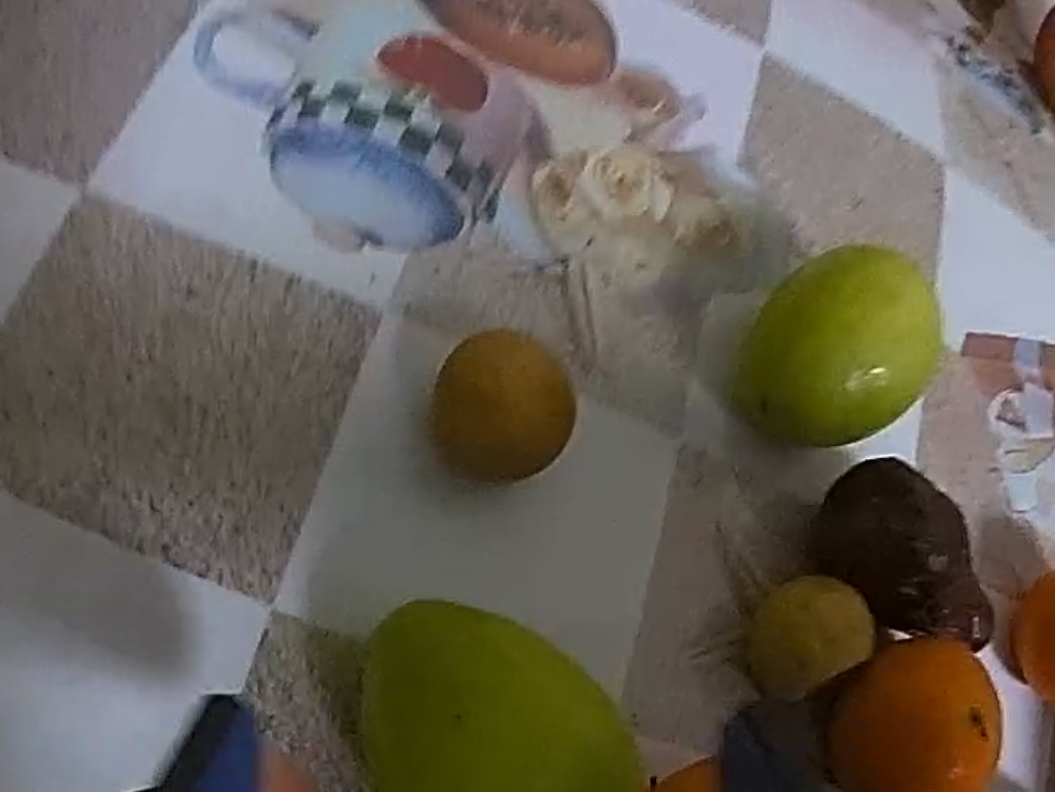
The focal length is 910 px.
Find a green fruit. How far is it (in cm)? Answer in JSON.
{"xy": [502, 761], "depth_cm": 12.3}
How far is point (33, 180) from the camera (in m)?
0.158
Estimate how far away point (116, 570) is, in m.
0.144
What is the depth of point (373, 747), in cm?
13.4
